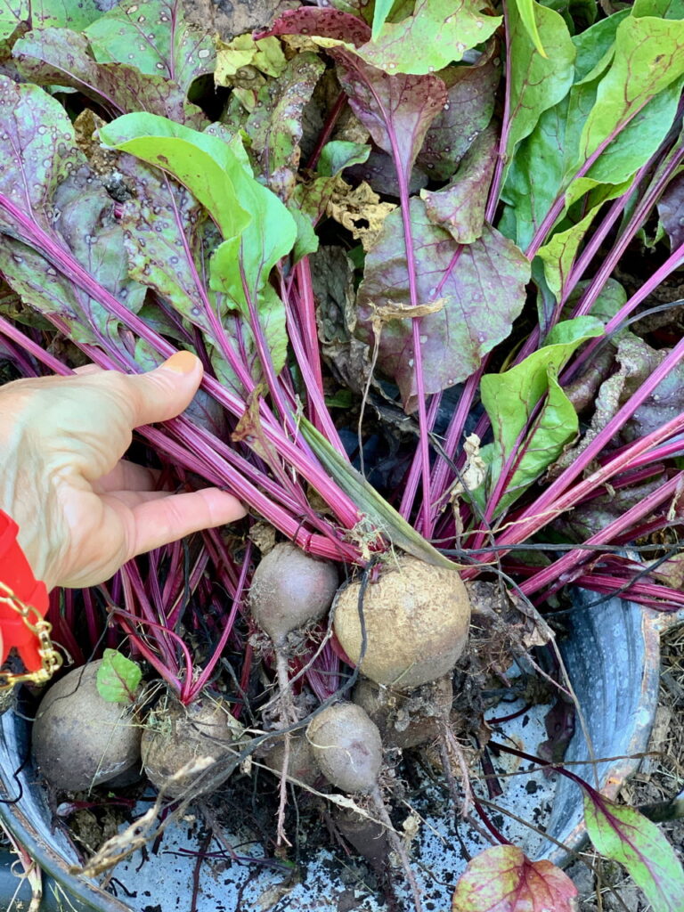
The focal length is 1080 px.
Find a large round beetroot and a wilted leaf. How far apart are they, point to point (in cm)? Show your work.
Large round beetroot: at (406, 622), depth ~ 49.4 cm
Wilted leaf: at (461, 296), depth ~ 53.5 cm
Gap across the image ~ 15.8 cm
Depth gap = 53.5 - 49.4 = 4.1 cm
Straight-line distance = sqrt(gap across the image**2 + depth gap**2) = sqrt(15.8**2 + 4.1**2) = 16.3 cm
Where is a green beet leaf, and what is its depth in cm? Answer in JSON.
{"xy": [521, 406], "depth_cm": 52.6}
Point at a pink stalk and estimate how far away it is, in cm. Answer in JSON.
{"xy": [415, 333], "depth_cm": 52.6}
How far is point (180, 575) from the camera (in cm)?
58.4
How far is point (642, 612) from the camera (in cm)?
53.3
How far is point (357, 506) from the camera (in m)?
0.518
